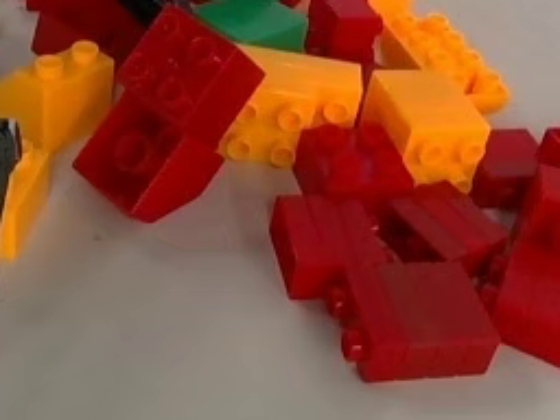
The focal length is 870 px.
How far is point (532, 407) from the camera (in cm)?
23.4
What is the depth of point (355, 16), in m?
0.347
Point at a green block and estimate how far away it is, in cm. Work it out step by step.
Pixel: (248, 18)
Edge pixels: (197, 8), (305, 26)
Span in pixels = √((305 − 197)² + (26 − 8)²) = 109 px
True span ≈ 4.2 cm
Distance = focal length × true span / span in pixels = 870 × 4.2 / 109 = 33.5 cm
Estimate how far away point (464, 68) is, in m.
0.348
